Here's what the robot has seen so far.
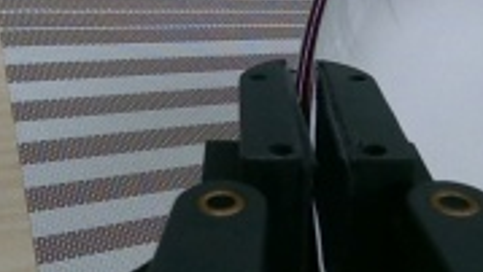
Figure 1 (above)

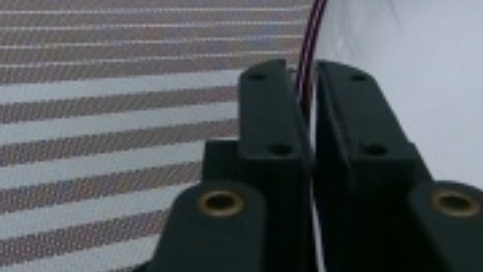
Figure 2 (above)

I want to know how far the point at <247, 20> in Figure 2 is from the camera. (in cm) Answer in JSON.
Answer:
{"estimate_cm": 37.4}
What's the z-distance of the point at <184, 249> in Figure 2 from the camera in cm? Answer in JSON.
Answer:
{"estimate_cm": 6.4}
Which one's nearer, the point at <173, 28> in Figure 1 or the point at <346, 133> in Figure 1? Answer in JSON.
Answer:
{"estimate": "point at <346, 133> in Figure 1"}
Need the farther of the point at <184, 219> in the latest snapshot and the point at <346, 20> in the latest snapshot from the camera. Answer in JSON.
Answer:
{"estimate": "point at <346, 20> in the latest snapshot"}
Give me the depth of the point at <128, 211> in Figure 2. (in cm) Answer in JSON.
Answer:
{"estimate_cm": 26.9}
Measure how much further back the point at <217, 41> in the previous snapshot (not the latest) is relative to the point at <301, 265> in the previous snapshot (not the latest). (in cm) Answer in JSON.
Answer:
{"estimate_cm": 26.0}
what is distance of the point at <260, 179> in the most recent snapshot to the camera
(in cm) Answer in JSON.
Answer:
{"estimate_cm": 7.8}
